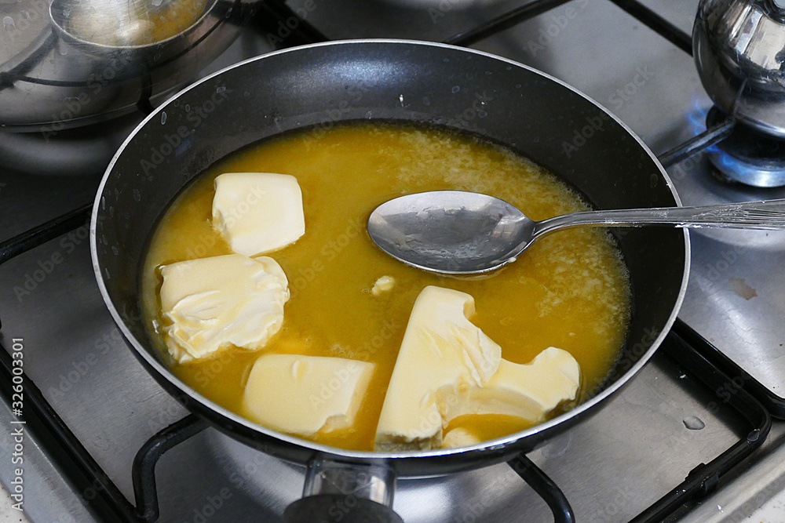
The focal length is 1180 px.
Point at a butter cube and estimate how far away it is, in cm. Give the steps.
Position in the image: (463, 378)
Endpoints: (389, 383), (579, 368)
Apparent size = √((579 - 389)² + (383 - 368)²) = 191 px
True size ≈ 8.1 cm
Distance from the camera = focal length × true size / apparent size = 1180 × 8.1 / 191 = 50.0 cm
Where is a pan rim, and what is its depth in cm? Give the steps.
Position in the image: (348, 452)
Endpoints: (94, 264), (678, 311)
Apparent size = √((678 - 94)² + (311 - 264)²) = 586 px
True size ≈ 22.5 cm
Distance from the camera = focal length × true size / apparent size = 1180 × 22.5 / 586 = 45.3 cm
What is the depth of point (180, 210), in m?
0.589
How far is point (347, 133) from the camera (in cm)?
63.5
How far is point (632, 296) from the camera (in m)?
0.564
